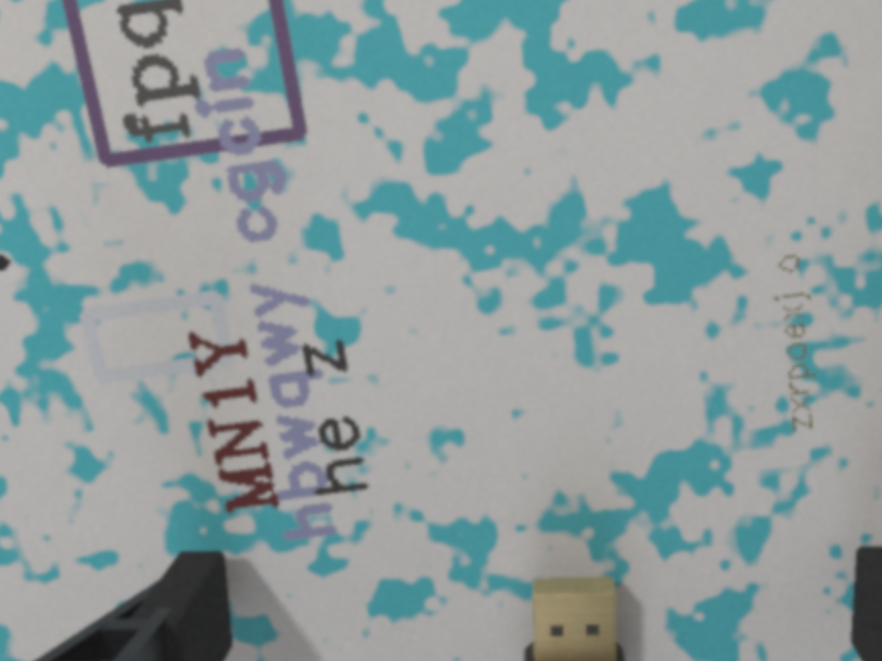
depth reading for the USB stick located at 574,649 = 5in.
